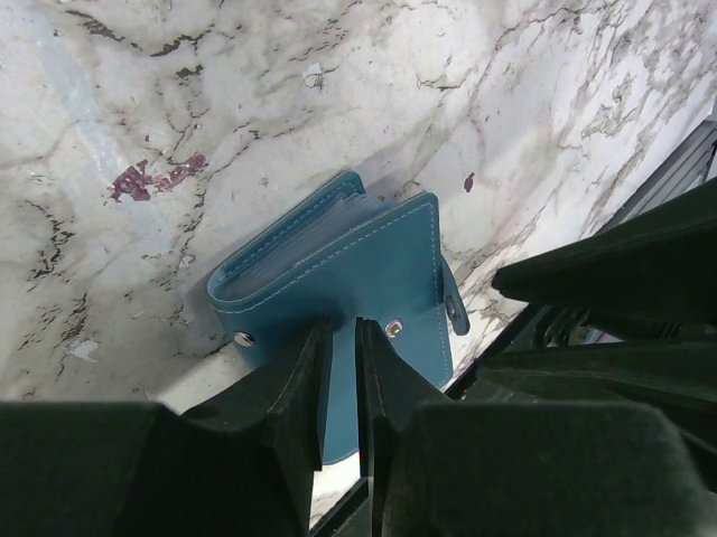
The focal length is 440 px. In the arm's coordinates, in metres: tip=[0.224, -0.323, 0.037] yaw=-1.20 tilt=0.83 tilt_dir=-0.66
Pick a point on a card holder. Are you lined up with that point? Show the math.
Card holder: at (347, 256)
Going straight down, the gripper lands at: (334, 324)
Offset right in the picture ≈ 0.004 m
Offset up in the picture ≈ 0.025 m
Picture right, in the arm's axes = (cos(yaw), sin(yaw)) = (cos(-1.20), sin(-1.20)) = (0.362, -0.932)
Picture up, in the arm's axes = (-sin(yaw), cos(yaw)) = (0.932, 0.362)
Move = offset right × picture right + offset up × picture up = 0.004 × (0.362, -0.932) + 0.025 × (0.932, 0.362) = (0.025, 0.005) m
Target = tip + move = (0.224, -0.323) + (0.025, 0.005) = (0.249, -0.318) m
Length of the move = √(0.025² + 0.005²) = 0.025 m
Lined up (within 0.02 m)? 0.025 ≥ 0.02, so no
